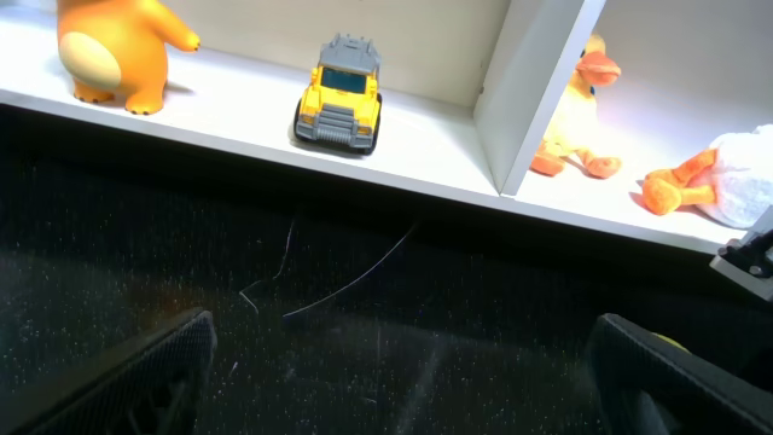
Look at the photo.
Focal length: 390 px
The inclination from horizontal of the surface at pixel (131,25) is 70°.
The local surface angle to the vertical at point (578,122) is 27°.
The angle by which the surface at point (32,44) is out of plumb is 90°.
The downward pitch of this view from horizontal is 35°.
